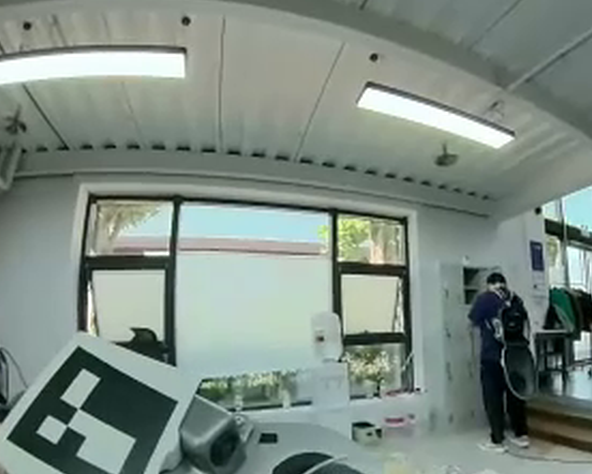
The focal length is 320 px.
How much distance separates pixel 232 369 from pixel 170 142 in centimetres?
227.1

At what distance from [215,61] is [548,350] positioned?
464.4 cm

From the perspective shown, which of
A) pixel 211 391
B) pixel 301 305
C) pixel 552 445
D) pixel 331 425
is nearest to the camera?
pixel 552 445

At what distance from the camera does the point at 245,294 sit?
352.4 cm

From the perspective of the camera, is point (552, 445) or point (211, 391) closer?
point (552, 445)

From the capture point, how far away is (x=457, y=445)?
89.52 inches

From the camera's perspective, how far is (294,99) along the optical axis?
103.11 inches

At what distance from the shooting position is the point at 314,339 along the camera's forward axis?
3002 mm

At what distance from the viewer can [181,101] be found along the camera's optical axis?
2682mm

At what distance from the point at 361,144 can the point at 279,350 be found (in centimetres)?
224.5

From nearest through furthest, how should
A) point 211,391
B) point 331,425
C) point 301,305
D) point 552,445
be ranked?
point 552,445, point 331,425, point 211,391, point 301,305

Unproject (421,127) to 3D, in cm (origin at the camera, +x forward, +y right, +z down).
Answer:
(275.1, 103.6, -100.6)

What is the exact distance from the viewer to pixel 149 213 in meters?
3.602

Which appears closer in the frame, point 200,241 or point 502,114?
point 502,114

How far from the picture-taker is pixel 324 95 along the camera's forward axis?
2.531 meters

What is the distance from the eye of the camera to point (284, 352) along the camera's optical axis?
11.194ft

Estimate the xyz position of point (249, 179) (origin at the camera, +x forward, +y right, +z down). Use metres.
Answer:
(3.527, -0.472, -0.588)

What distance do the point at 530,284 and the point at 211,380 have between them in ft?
14.025

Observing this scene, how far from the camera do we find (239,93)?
2.578m

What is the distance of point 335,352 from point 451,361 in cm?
117.4

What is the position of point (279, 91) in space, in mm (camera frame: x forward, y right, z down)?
(2531, -156, -1089)

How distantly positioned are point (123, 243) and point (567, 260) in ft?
18.847
